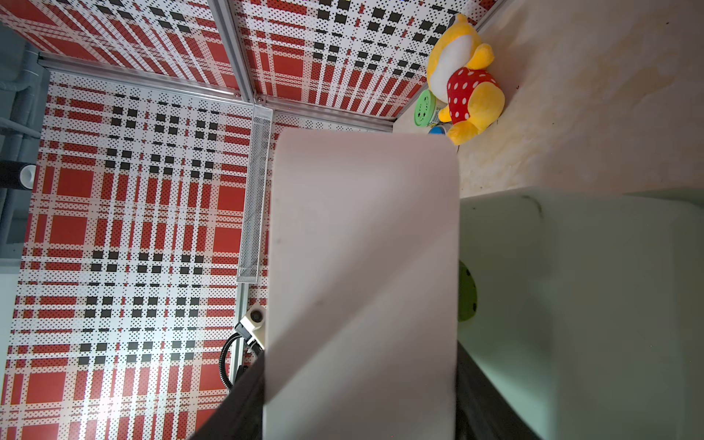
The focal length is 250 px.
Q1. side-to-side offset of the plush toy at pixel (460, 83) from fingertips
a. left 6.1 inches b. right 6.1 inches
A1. b

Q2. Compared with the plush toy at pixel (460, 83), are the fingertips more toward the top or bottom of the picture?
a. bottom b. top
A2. a

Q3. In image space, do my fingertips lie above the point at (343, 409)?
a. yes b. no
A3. a

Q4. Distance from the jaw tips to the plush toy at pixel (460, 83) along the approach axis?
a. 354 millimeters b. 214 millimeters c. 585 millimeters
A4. a

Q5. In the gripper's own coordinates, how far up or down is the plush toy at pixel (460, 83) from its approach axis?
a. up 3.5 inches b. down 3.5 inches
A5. a

